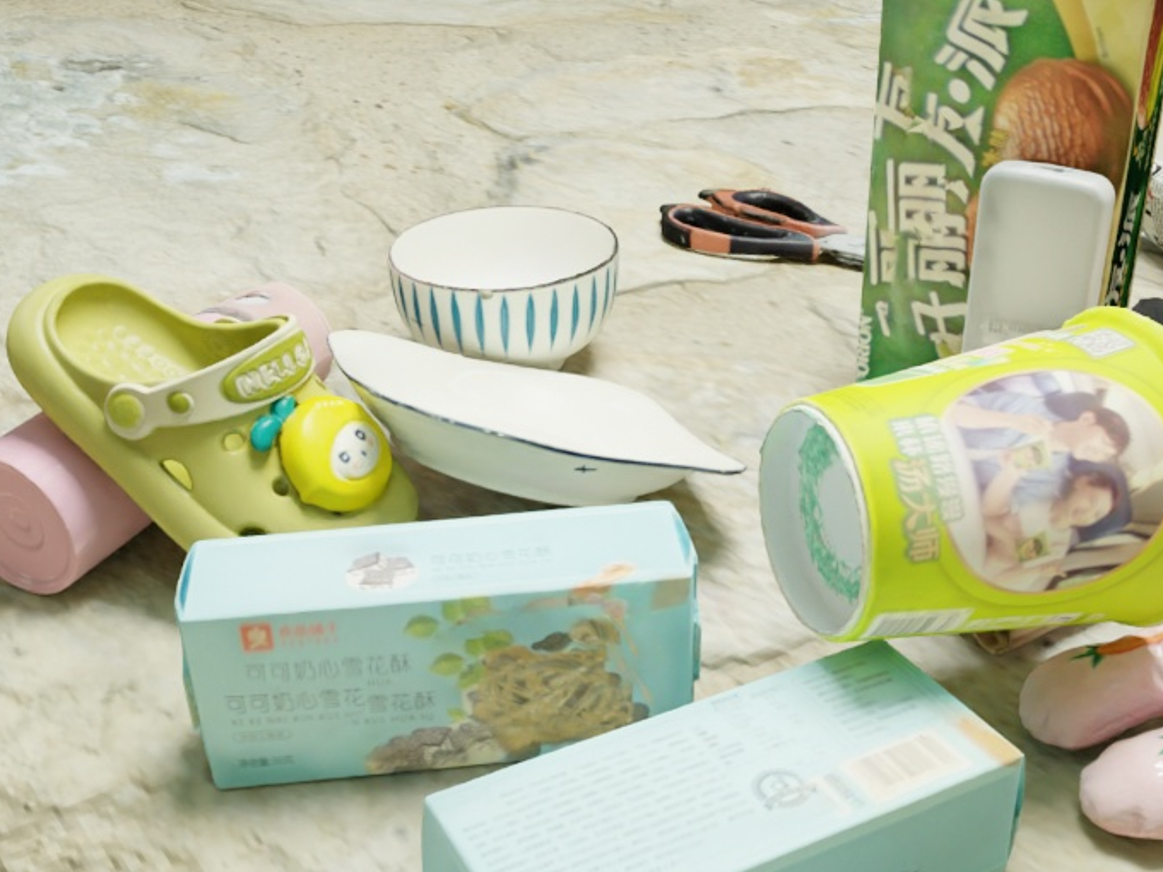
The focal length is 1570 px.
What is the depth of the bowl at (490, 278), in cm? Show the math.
Edges: (390, 283), (615, 283)
Real span: about 11.5 cm
Span in pixels = 615 - 390 = 225 px
Distance from the camera = focal length * real span / span in pixels = 1570 * 11.5 / 225 = 80.2 cm
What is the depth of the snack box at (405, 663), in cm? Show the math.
Edges: (183, 669), (700, 620)
Real span: about 18.2 cm
Span in pixels = sqrt((700 - 183)^2 + (669 - 620)^2) = 519 px
Distance from the camera = focal length * real span / span in pixels = 1570 * 18.2 / 519 = 55.1 cm
